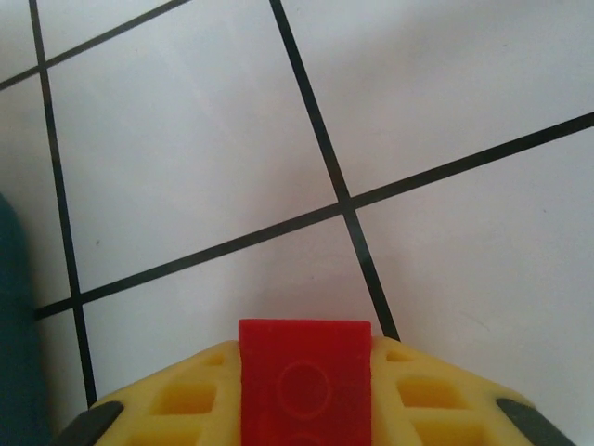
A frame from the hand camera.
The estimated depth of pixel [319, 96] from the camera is 5 in.
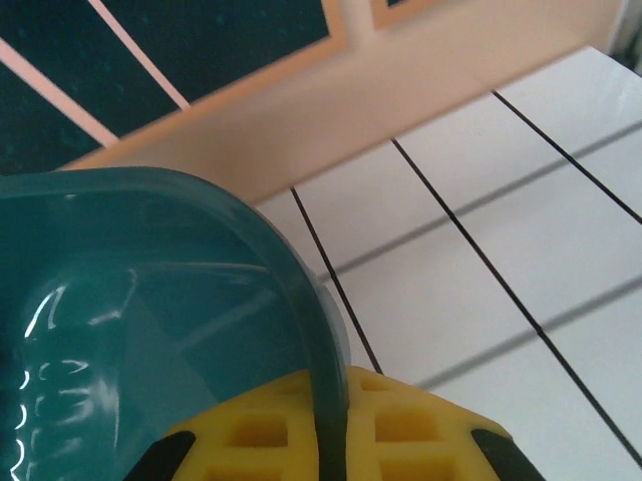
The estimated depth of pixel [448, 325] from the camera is 10 in.
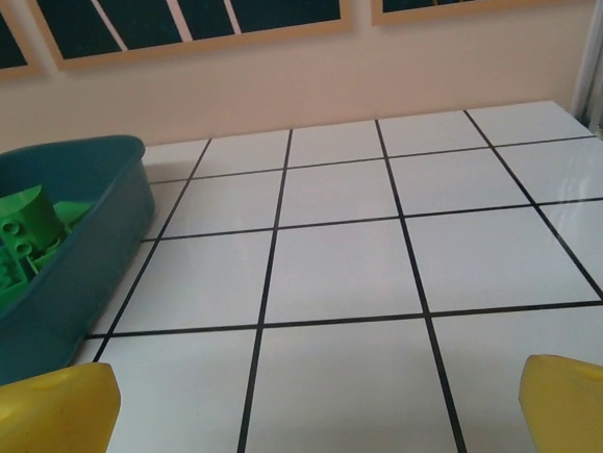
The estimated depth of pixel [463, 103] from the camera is 18 in.
